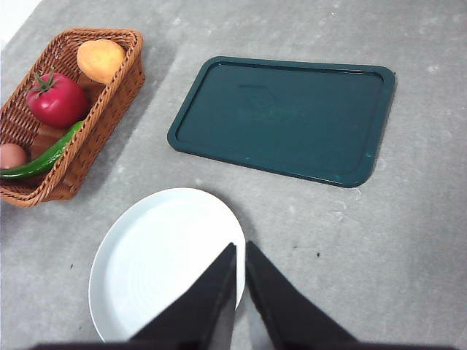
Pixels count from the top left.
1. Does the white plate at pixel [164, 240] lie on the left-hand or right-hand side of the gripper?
I'd say left.
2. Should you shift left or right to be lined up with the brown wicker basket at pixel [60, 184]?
Going by the photo, left.
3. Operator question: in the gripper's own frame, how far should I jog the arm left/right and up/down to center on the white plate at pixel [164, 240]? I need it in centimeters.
Aligning the claw with the white plate at pixel [164, 240] in the end effector's frame takes 8.7 cm to the left and 13.7 cm down.
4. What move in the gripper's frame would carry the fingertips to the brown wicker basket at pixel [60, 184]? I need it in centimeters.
You'd move 22.9 cm to the left, 9.3 cm down and 28.6 cm forward.
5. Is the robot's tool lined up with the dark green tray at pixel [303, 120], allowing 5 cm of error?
No.
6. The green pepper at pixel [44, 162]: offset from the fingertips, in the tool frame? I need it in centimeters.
Measured from the fingertips in the end effector's frame, the green pepper at pixel [44, 162] lies 26.6 cm to the left, 7.7 cm down and 32.4 cm forward.
